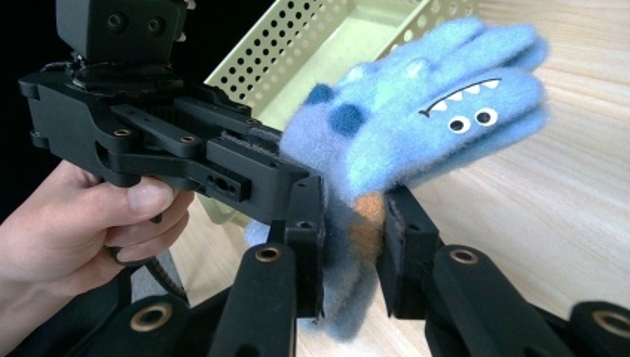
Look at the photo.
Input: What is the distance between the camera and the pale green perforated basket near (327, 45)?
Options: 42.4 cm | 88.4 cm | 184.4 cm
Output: 42.4 cm
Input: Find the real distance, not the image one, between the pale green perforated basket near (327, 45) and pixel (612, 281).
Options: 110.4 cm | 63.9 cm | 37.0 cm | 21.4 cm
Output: 37.0 cm
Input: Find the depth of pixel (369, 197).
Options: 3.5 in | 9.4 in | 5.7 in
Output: 3.5 in
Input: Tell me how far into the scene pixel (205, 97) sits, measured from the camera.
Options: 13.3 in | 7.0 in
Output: 7.0 in
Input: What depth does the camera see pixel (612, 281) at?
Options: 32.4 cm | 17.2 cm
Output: 17.2 cm
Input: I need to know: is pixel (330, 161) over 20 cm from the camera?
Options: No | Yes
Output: No
